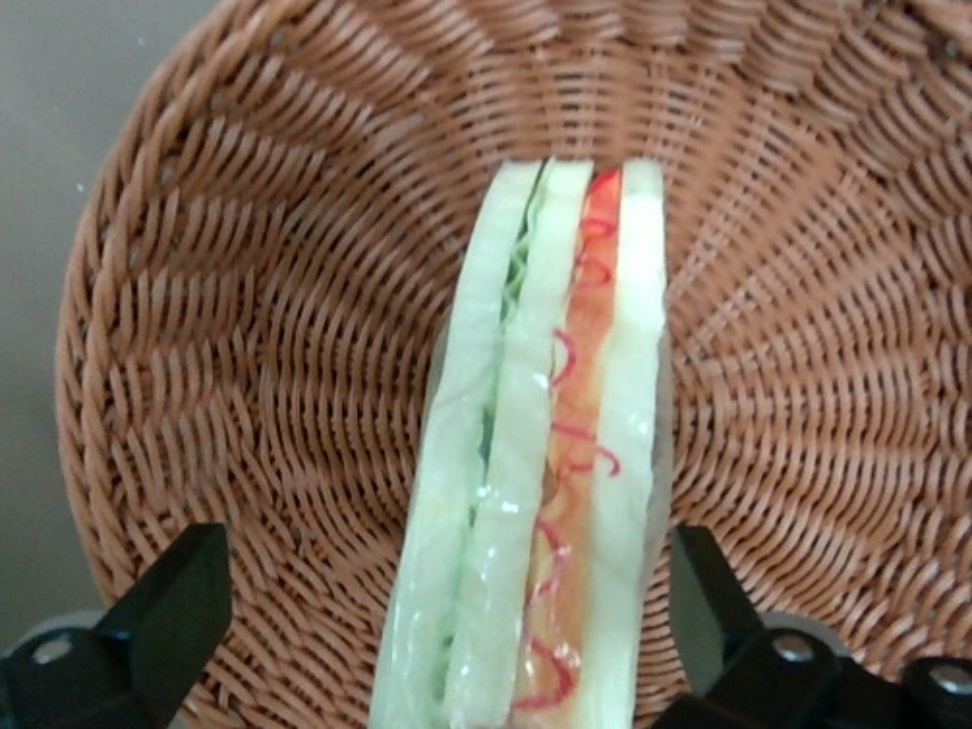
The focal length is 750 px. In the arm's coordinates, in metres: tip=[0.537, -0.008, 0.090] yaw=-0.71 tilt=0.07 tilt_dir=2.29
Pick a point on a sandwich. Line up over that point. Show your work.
Sandwich: at (545, 461)
Spot straight below the gripper: (455, 536)
Gap right in the image ≈ 0.020 m
Gap up in the image ≈ 0.020 m
Image right, in the arm's axes = (cos(yaw), sin(yaw)) = (cos(-0.71), sin(-0.71)) = (0.758, -0.652)
Image up, in the arm's axes = (-sin(yaw), cos(yaw)) = (0.652, 0.758)
Move = gap right × image right + gap up × image up = 0.020 × (0.758, -0.652) + 0.020 × (0.652, 0.758) = (0.028, 0.002) m
Target = tip + move = (0.537, -0.008) + (0.028, 0.002) = (0.565, -0.006) m
Length of the move = √(0.028² + 0.002²) = 0.028 m
Lined up already (within 0.02 m)? 0.028 ≥ 0.02, so no
